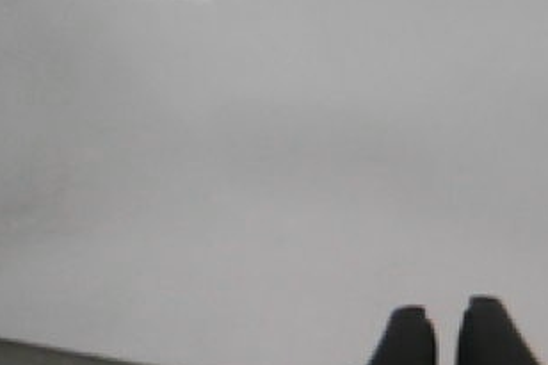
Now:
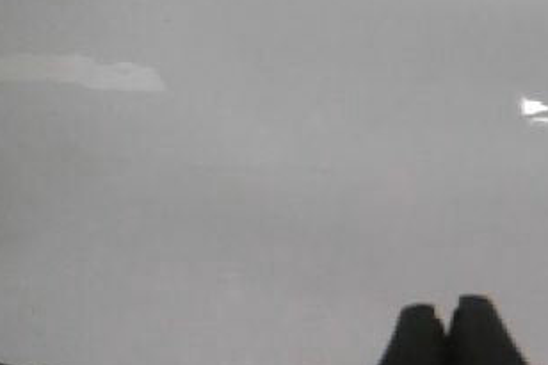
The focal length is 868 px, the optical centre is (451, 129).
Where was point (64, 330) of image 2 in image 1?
[131, 320]
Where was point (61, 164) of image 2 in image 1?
[116, 159]
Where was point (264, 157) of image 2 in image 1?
[319, 152]
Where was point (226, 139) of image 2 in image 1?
[280, 134]
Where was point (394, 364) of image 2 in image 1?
on the gripper
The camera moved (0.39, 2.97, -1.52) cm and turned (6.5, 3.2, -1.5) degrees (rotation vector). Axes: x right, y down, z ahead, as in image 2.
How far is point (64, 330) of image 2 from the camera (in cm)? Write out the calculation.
Same point in image 1: (131, 320)
Lens distortion: small
Corrected for the turn = (131, 320) rotated by (-6.5, -3.2, 1.5) degrees = (57, 422)
Disparity in y = 422 - 330 = 92 px
Pixels from centre = 422 - 129 = 293 px
Depth = (focal length * move down - pixels from centre * move ahead) / disparity = (868 * 2.97 - 293 * (-1.52)) / 92 = (2577.96 - (-445.36)) / 92 = 3023.32 / 92 = 32.9 cm
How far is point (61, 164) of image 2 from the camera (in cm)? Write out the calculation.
Same point in image 1: (116, 159)
Lens distortion: small
Corrected for the turn = (116, 159) rotated by (-6.5, -3.2, 1.5) degrees = (53, 251)
Disparity in y = 251 - 164 = 87 px
Pixels from centre = 251 - 129 = 122 px
Depth = (focal length * move down - pixels from centre * move ahead) / disparity = (868 * 2.97 - 122 * (-1.52)) / 87 = (2577.96 - (-185.44)) / 87 = 2763.4 / 87 = 31.8 cm
